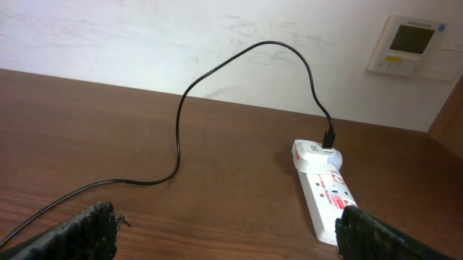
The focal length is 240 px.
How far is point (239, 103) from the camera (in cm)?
62.8
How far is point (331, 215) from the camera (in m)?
0.294
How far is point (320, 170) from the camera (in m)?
0.361
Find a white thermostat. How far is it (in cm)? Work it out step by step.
Location: (412, 36)
Opposite edges: (402, 75), (411, 18)
Size in the image = sqrt((411 - 402)^2 + (75 - 18)^2) = 58 px
Physical size ≈ 12.7 cm
Depth = focal length * physical size / size in the image = 240 * 12.7 / 58 = 52.6 cm
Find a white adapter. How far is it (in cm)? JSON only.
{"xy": [317, 161], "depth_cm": 35.7}
